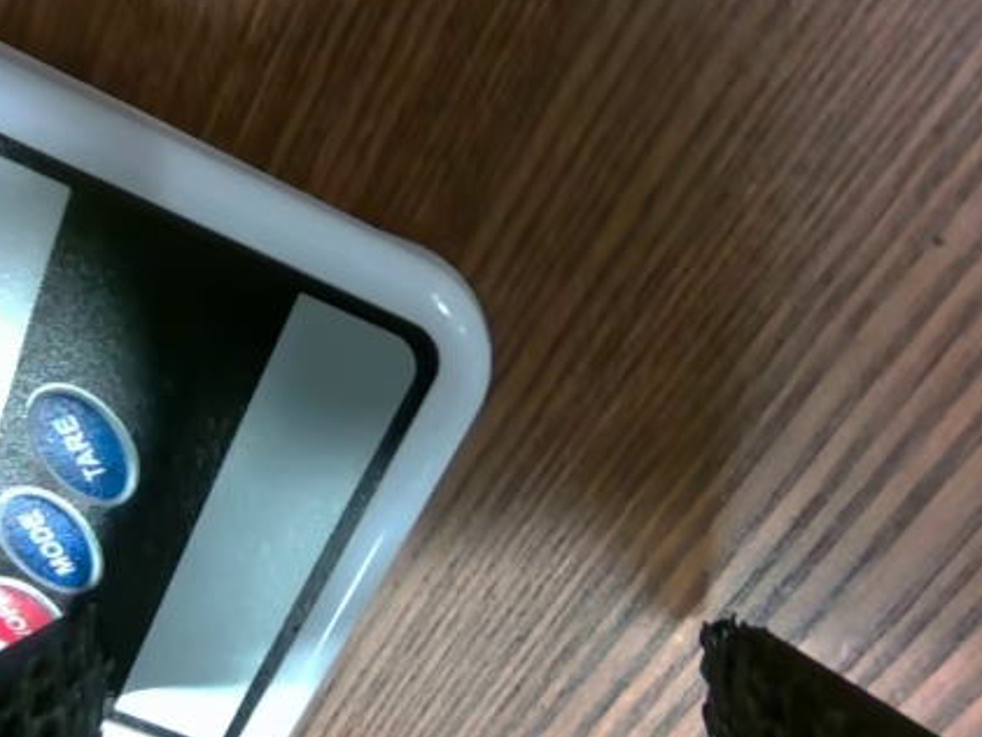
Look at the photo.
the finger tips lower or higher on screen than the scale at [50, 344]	Lower.
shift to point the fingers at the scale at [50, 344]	Left 0.04 metres; up 0.04 metres.
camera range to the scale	0.08 metres.
